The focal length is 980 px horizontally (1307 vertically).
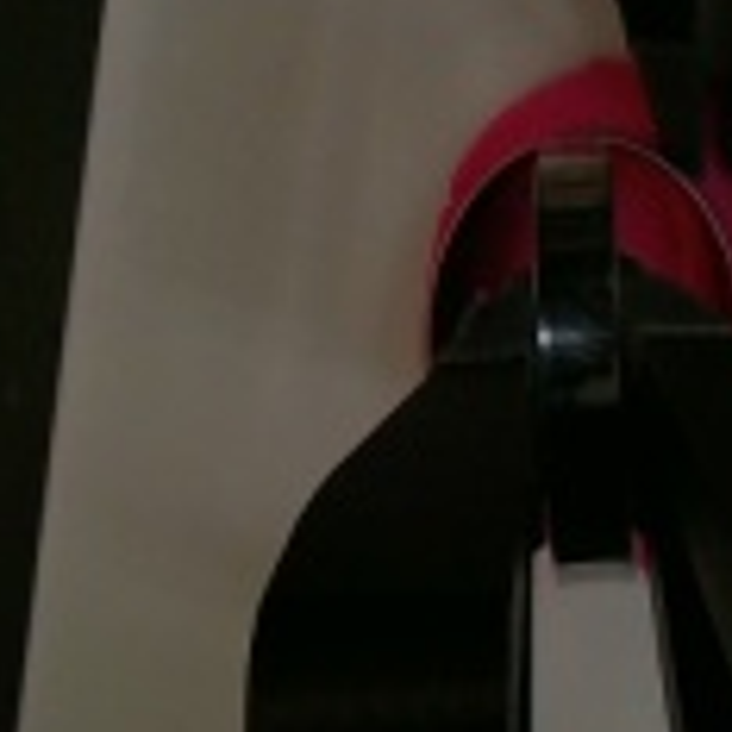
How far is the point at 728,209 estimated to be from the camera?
18.1 cm

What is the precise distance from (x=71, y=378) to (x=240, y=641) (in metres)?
0.056

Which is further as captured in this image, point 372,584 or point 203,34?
point 203,34

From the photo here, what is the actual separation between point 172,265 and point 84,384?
0.028 metres

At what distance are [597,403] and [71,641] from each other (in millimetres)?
160

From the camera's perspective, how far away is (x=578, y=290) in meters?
0.105

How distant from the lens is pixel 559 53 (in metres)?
0.194

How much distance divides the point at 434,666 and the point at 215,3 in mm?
159

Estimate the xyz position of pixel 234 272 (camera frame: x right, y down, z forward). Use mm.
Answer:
(-27, -15, 215)

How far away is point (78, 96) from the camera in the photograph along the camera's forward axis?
0.218 meters

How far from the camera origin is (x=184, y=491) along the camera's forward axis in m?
0.223

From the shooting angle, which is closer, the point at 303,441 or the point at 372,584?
the point at 372,584

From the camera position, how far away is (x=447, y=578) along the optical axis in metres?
0.078

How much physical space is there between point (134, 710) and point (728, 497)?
0.175 metres

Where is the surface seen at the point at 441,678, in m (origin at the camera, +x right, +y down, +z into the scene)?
(0.006, 0.017, 0.073)

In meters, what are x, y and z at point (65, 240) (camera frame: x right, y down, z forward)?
(-0.064, -0.021, 0.222)

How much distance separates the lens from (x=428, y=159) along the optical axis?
203mm

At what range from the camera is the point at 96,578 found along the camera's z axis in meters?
0.229

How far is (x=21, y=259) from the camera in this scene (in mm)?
224

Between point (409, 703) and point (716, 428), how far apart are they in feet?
0.126

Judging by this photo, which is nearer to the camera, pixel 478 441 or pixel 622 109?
pixel 478 441
